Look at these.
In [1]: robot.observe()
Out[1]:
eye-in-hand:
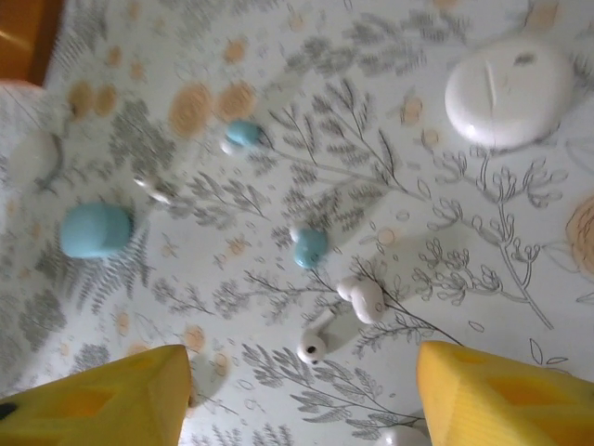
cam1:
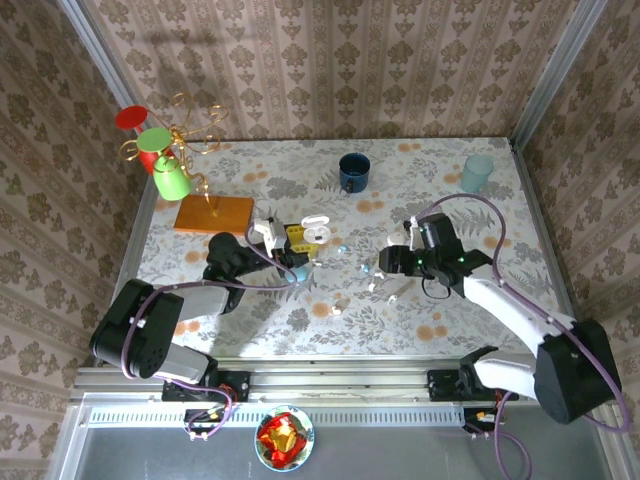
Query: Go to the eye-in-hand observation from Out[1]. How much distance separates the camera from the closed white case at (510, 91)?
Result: approx. 15.0 cm
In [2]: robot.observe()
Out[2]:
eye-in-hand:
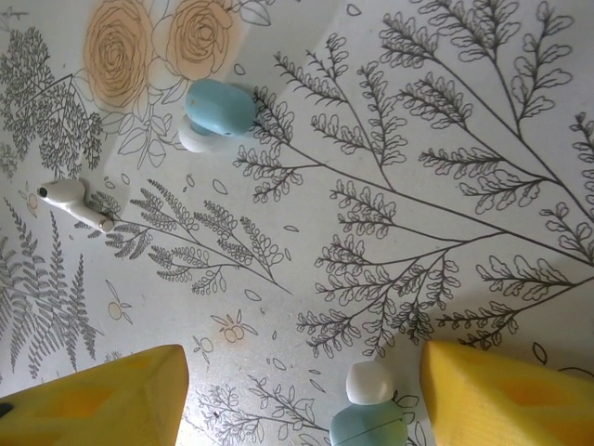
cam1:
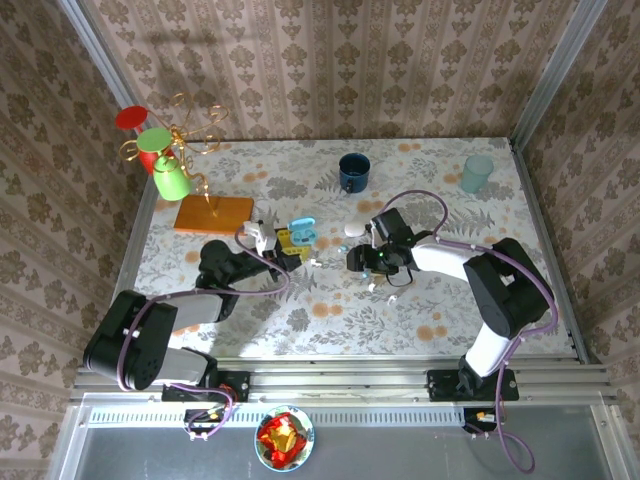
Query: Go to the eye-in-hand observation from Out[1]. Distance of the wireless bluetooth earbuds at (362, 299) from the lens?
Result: approx. 17.6 cm
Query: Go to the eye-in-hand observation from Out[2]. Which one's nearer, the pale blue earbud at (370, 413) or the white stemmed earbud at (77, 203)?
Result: the pale blue earbud
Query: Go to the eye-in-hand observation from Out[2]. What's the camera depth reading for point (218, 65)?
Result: approx. 11.4 cm
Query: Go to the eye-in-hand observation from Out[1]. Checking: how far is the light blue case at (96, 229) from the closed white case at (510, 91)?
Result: approx. 26.9 cm
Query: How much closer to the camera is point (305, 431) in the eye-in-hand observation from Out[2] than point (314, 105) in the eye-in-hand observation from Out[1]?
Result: 10.2 cm
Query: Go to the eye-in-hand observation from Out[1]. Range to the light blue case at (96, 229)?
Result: approx. 26.3 cm
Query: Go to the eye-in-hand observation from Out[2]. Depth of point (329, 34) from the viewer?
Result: approx. 9.6 cm
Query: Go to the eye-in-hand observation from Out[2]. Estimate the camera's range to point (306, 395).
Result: approx. 11.3 cm
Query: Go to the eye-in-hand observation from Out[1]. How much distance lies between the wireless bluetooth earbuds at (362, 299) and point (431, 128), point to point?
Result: approx. 9.3 cm
